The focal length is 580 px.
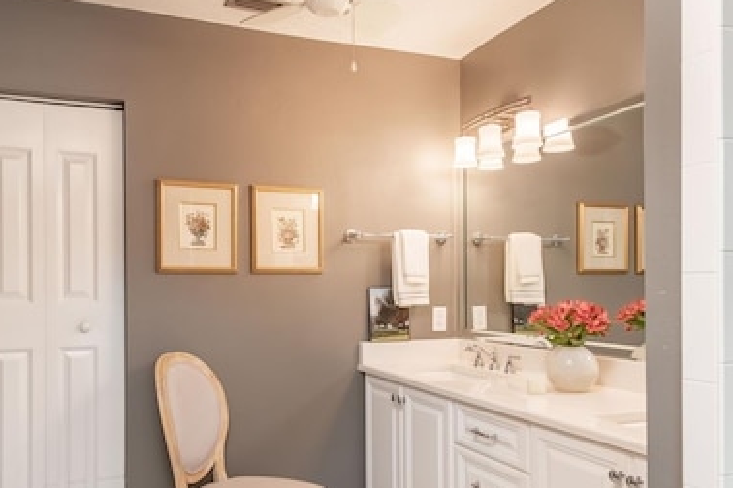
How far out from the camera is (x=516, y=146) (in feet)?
8.80

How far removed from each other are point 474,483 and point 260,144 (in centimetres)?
168

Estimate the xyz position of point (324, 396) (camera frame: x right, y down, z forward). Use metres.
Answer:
(-0.21, 0.73, 2.75)

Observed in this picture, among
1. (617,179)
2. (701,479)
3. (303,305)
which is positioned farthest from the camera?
(303,305)

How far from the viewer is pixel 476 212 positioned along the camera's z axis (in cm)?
301

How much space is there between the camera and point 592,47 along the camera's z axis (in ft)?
7.95

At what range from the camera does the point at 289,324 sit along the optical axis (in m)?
2.69

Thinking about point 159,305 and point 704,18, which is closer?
point 704,18

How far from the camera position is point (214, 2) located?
2428mm

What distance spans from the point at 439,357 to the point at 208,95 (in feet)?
5.57

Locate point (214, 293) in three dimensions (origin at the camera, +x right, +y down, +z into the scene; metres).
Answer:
(-0.69, 0.22, 2.53)

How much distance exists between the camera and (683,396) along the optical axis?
119 cm

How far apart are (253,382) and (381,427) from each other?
2.06 ft

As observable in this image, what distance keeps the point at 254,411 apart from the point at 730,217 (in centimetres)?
201

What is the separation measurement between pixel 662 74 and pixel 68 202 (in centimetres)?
215

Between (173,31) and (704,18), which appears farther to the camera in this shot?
(173,31)

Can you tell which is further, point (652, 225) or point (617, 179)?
point (617, 179)

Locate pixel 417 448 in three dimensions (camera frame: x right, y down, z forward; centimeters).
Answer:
(20, 85, 243)

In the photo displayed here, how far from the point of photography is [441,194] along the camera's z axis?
10.3 ft

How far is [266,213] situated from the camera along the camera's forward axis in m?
2.65

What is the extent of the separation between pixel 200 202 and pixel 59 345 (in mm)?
857

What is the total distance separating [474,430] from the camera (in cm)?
212

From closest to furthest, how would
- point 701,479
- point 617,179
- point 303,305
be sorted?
1. point 701,479
2. point 617,179
3. point 303,305
